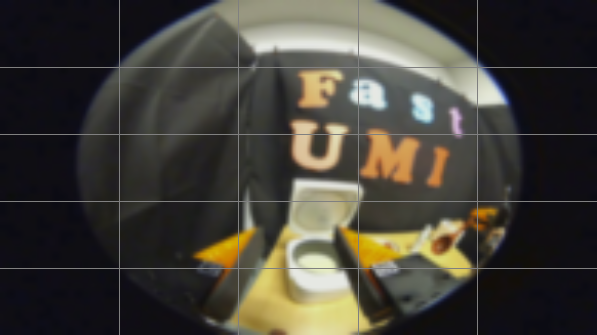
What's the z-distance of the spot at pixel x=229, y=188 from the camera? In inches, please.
30.2
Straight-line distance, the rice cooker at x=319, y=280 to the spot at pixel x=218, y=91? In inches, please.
35.8
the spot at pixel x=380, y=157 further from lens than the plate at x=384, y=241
yep
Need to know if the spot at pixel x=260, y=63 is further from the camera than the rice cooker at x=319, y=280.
yep
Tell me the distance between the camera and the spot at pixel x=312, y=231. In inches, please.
20.4
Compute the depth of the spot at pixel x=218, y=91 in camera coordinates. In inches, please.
21.5
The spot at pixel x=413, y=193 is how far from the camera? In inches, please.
28.7
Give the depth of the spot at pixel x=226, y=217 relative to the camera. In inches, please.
29.1
